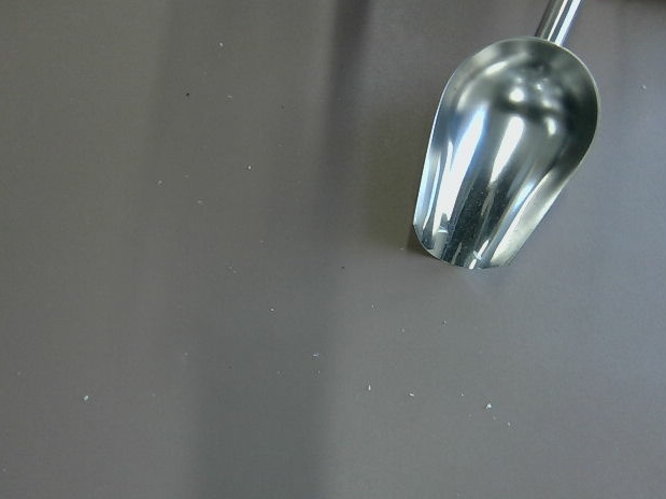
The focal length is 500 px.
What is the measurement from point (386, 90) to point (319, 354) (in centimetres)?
18.8

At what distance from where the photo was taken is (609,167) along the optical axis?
0.33m

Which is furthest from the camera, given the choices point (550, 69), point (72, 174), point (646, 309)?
point (72, 174)

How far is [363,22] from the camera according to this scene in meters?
0.35

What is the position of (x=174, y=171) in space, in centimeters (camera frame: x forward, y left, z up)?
(35.1, 11.1, 5.5)

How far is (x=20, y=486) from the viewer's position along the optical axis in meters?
0.34

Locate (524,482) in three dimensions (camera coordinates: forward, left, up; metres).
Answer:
(0.327, -0.126, -0.154)

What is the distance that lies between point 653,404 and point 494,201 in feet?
0.57

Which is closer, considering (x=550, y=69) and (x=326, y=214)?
(x=550, y=69)

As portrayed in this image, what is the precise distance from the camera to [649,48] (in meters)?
0.34

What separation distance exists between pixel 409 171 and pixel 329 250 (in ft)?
0.25

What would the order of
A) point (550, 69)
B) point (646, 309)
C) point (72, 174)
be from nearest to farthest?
point (550, 69) → point (646, 309) → point (72, 174)

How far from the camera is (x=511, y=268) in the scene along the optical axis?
335 millimetres

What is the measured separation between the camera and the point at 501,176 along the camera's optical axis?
0.31 meters

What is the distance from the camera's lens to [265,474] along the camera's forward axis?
336mm

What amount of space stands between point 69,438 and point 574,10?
444 mm

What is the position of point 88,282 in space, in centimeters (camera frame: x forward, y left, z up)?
(35.0, 17.1, -2.3)

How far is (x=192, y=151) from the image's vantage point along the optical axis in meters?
0.35

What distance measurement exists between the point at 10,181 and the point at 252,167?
0.574 feet

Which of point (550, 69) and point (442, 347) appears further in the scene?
point (442, 347)

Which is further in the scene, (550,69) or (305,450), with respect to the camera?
(305,450)

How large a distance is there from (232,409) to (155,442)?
2.29 inches

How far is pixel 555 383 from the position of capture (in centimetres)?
32.9
